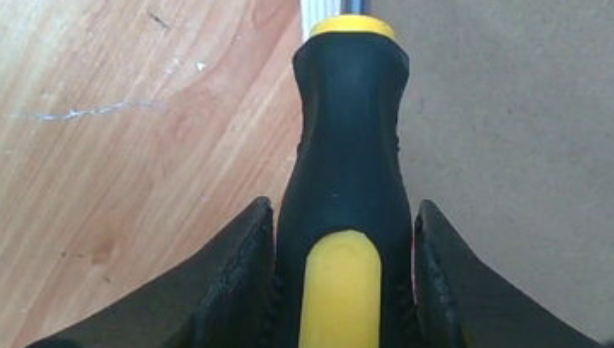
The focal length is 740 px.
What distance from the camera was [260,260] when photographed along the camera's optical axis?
0.128 m

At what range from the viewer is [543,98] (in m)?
0.199

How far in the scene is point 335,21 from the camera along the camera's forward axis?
0.426ft

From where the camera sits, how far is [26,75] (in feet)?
0.713

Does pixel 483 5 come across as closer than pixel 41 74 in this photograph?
Yes

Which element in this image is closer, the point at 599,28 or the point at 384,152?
the point at 384,152

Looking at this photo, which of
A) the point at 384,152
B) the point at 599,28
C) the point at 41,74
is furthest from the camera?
the point at 41,74

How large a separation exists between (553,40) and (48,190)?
15.2cm

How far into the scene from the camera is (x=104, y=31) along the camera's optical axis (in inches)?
8.38

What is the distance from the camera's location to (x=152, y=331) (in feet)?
0.285

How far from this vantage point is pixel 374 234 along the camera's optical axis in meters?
0.114

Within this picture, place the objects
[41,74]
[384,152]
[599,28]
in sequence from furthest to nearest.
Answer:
[41,74] > [599,28] > [384,152]

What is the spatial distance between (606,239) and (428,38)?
0.257 ft

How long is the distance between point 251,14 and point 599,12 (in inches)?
3.84

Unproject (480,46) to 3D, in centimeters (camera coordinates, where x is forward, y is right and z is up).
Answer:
(19.7, 4.8, 3.5)

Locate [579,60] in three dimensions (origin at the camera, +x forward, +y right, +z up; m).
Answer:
(0.196, 0.076, 0.032)

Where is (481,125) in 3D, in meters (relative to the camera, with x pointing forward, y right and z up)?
(0.202, 0.049, 0.014)

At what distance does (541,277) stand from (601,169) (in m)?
0.036

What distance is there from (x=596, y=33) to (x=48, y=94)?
0.514 ft

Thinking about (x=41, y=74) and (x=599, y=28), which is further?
(x=41, y=74)

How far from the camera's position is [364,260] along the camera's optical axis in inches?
4.39

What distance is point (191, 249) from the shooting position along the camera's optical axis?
22.6 cm

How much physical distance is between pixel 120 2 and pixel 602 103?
0.139 m
